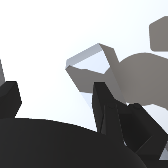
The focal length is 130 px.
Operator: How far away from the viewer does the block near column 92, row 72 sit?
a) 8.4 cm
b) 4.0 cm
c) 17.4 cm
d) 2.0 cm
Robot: c) 17.4 cm
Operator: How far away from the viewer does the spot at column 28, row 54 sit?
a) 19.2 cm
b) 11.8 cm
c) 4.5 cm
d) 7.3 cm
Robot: a) 19.2 cm
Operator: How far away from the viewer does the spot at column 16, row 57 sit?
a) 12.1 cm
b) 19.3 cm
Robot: b) 19.3 cm
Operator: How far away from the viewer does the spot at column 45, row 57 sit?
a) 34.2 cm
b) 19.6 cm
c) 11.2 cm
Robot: b) 19.6 cm
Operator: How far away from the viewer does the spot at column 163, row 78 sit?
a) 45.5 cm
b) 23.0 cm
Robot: b) 23.0 cm
